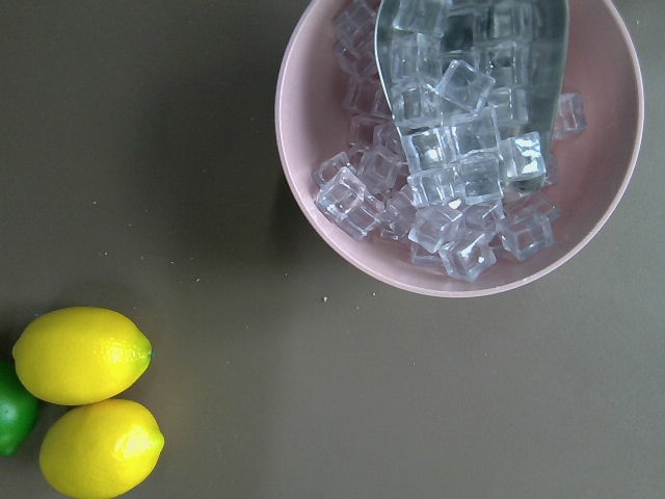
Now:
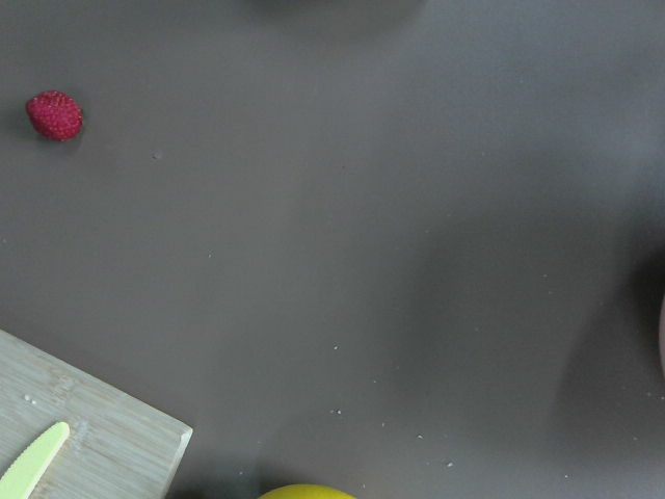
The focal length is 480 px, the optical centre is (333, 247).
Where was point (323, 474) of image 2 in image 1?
[102, 304]
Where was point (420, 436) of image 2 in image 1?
[172, 262]
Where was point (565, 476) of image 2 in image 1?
[286, 274]
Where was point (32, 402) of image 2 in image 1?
out of view
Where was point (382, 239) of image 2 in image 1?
[117, 107]
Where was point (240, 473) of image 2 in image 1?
[36, 315]
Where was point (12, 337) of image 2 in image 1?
out of view
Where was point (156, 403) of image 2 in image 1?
out of view
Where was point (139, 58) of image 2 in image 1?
out of view
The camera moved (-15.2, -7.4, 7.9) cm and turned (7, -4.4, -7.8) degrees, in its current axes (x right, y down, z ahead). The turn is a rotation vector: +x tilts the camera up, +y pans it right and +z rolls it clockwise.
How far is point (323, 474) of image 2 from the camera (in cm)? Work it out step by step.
In image 1: (102, 304)
Lens distortion: small
With the camera's turn undone = (102, 304) rotated by (-7, 4.4, 7.8) degrees = (133, 332)
Disparity in x = 133 − 323 = -190 px
Pixels from centre = 133 − 333 = -200 px
Depth = (focal length × move right − pixels from centre × move ahead) ÷ disparity = (480 × (-15.2) − (-200) × 7.9) ÷ (-190) = (-7296 − (-1580)) ÷ (-190) = -5716 ÷ (-190) = 30.1 cm
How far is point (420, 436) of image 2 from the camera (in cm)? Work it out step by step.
In image 1: (172, 262)
Lens distortion: small
With the camera's turn undone = (172, 262) rotated by (-7, 4.4, 7.8) degrees = (206, 301)
Disparity in x = 206 − 420 = -214 px
Pixels from centre = 206 − 333 = -127 px
Depth = (focal length × move right − pixels from centre × move ahead) ÷ disparity = (480 × (-15.2) − (-127) × 7.9) ÷ (-214) = (-7296 − (-1003.3)) ÷ (-214) = -6292.7 ÷ (-214) = 29.4 cm
